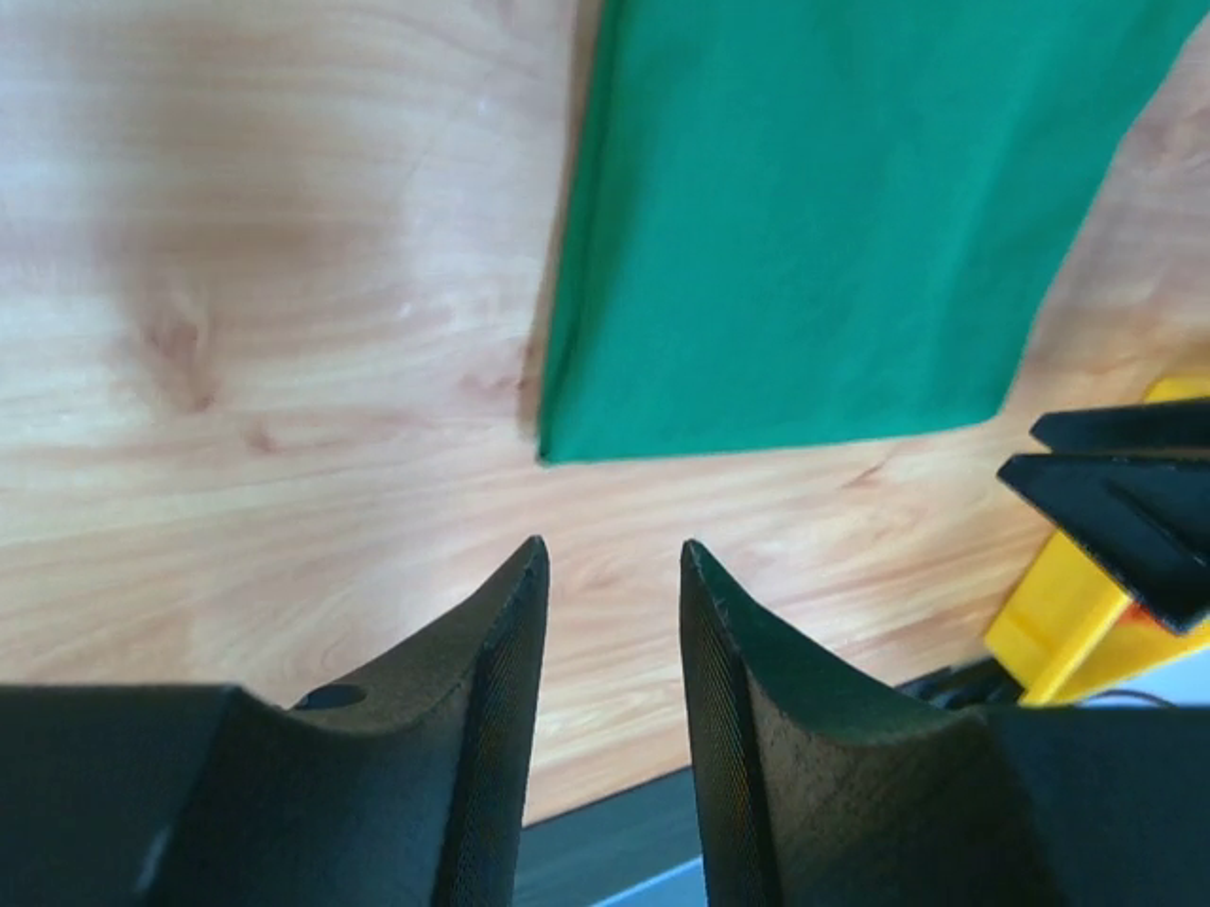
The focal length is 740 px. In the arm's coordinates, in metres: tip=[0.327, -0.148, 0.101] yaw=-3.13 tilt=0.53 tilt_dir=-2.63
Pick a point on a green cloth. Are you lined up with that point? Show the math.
Green cloth: at (834, 193)
Going straight down, the gripper lands at: (471, 364)
Error right in the image ≈ 0.122 m
Error up in the image ≈ 0.037 m
Image right, in the arm's axes = (cos(yaw), sin(yaw)) = (cos(-3.13), sin(-3.13)) = (-1.000, -0.012)
Image up, in the arm's axes = (-sin(yaw), cos(yaw)) = (0.012, -1.000)
Move = error right × image right + error up × image up = 0.122 × (-1.000, -0.012) + 0.037 × (0.012, -1.000) = (-0.122, -0.038) m
Target = tip + move = (0.327, -0.148) + (-0.122, -0.038) = (0.205, -0.186) m
Distance to move = √((-0.122)² + (-0.038)²) = 0.128 m
Lined up (within 0.02 m)? 0.128 ≥ 0.02, so no
